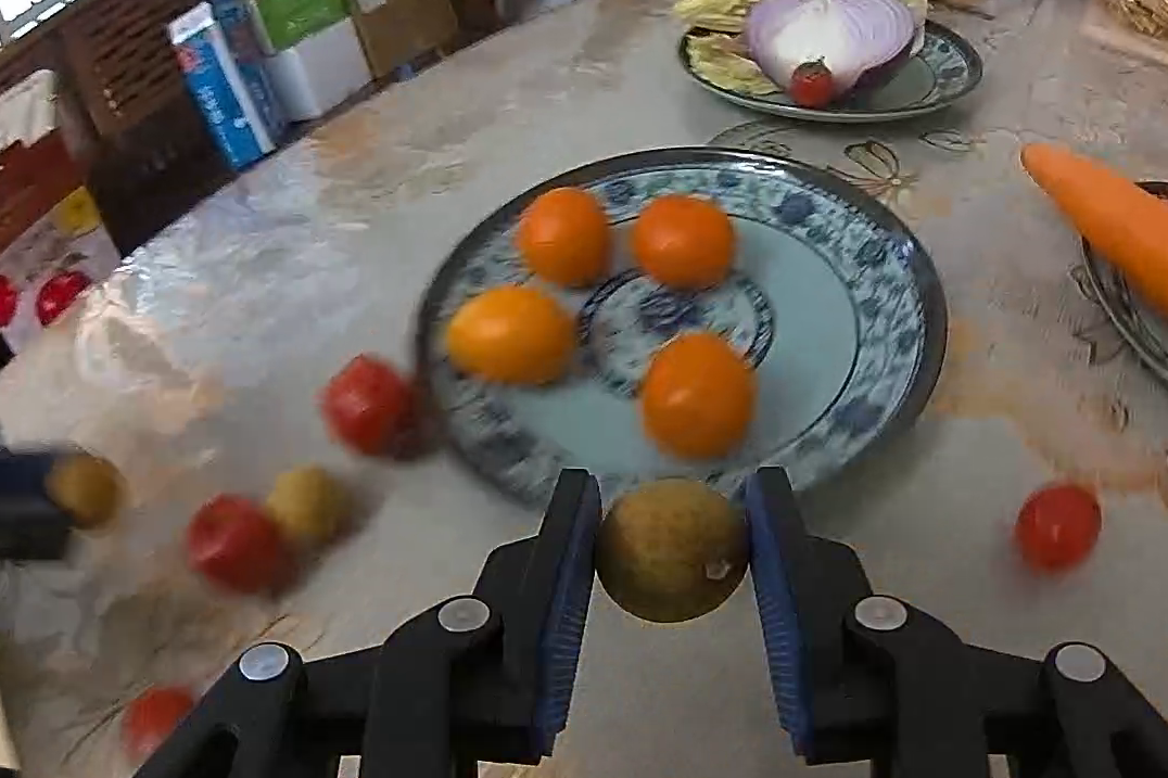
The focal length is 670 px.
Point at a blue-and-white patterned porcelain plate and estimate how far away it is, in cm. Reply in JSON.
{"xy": [828, 300], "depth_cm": 22.8}
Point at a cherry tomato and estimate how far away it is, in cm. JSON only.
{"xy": [1057, 525], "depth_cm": 14.4}
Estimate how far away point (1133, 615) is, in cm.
13.9
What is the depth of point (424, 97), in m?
0.402
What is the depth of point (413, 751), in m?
0.054
